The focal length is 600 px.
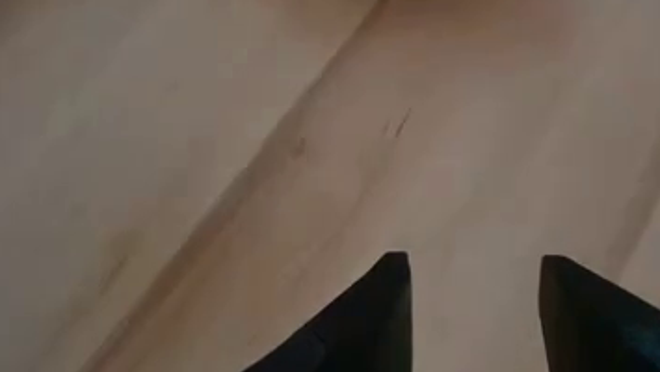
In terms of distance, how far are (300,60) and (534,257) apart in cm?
10.8

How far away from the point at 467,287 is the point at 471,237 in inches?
0.69

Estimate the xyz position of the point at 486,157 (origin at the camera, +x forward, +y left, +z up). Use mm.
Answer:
(208, -56, 10)

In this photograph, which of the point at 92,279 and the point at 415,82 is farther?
the point at 415,82

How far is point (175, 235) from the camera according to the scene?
178 millimetres

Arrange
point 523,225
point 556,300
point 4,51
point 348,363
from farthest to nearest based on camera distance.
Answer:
1. point 523,225
2. point 4,51
3. point 556,300
4. point 348,363

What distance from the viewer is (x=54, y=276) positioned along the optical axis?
170 mm

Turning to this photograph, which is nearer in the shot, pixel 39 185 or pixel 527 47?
pixel 39 185

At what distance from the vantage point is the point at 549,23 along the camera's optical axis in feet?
0.715

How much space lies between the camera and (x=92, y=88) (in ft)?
0.570

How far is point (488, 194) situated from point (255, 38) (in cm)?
9.3

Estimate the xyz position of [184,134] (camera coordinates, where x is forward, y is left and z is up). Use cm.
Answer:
(18.0, 4.0, 1.5)

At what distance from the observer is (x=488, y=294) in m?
0.207

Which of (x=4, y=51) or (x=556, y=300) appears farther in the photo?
(x=4, y=51)

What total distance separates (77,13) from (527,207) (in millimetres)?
154

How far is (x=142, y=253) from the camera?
176 millimetres

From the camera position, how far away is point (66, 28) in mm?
172

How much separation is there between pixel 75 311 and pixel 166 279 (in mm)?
23

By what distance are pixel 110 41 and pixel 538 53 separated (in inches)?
5.63

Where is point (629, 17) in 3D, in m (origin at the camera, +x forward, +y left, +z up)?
(0.230, -0.122, 0.069)

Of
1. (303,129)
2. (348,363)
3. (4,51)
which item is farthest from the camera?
(303,129)

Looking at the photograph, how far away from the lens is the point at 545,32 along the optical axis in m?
0.217

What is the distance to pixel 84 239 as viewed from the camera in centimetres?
17.2
